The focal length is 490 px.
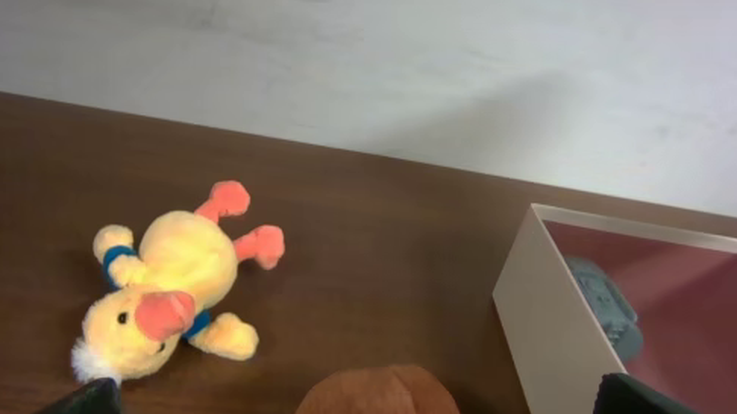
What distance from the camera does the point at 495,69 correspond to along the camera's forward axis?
1.929 feet

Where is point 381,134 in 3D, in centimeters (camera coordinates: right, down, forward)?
(1.6, -9.1, 62.4)

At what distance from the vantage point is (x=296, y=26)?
1.836 feet

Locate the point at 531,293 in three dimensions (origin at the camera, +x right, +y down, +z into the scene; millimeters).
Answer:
(116, 61, 347)

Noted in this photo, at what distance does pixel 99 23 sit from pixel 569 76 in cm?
54.4

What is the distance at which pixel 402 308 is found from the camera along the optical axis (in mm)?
381

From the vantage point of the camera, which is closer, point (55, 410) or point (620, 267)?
point (55, 410)

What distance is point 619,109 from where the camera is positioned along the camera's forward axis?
616mm

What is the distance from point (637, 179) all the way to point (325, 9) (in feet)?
1.52

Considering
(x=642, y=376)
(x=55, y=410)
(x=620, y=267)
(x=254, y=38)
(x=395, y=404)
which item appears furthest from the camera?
(x=254, y=38)

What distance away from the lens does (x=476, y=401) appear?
0.32 metres

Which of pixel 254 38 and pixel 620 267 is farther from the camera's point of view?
pixel 254 38

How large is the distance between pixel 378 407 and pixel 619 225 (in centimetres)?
27.3

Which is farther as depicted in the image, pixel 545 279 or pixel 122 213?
pixel 122 213

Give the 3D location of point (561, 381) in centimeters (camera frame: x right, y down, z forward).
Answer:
(11.4, 10.3, 28.7)

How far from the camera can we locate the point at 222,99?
1.958 ft

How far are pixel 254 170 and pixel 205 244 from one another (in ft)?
0.79

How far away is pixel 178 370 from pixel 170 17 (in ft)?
1.37

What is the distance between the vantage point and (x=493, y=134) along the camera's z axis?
0.63 metres

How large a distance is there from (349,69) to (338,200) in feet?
0.57

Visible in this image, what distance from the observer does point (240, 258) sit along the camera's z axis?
34.2 cm

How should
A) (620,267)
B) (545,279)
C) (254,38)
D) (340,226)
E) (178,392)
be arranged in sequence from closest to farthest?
1. (178,392)
2. (545,279)
3. (620,267)
4. (340,226)
5. (254,38)

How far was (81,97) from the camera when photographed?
0.59 m
